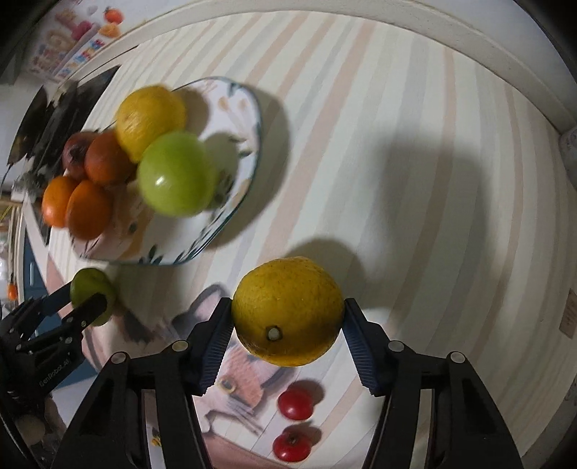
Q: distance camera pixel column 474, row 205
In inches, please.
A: 4.7 inches
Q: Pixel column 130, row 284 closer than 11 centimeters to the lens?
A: no
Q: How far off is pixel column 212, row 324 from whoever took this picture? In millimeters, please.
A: 89 millimeters
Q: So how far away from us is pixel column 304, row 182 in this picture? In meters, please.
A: 0.148 meters
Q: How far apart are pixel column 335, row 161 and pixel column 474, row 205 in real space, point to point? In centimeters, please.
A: 11.2 centimeters
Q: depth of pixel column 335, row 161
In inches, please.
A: 5.7 inches
